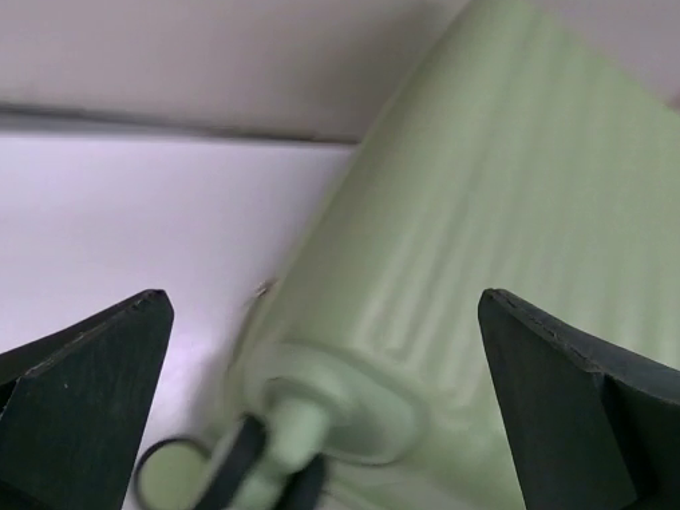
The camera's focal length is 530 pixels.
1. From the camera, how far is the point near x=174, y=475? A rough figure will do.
approximately 15 in
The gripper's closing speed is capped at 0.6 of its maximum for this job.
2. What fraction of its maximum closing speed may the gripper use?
0.6 of its maximum
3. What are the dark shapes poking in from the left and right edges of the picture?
They are the two dark fingers of the gripper.
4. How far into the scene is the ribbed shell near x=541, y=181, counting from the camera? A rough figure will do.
approximately 13 in
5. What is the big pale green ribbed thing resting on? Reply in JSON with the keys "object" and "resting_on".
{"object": "pale green ribbed object", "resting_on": "smooth white surface"}
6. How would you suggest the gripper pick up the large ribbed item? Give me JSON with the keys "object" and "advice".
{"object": "large pale green ribbed item", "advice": "Approach slowly, close the fingers gently on a narrow part or edge, and check the grip before lifting."}
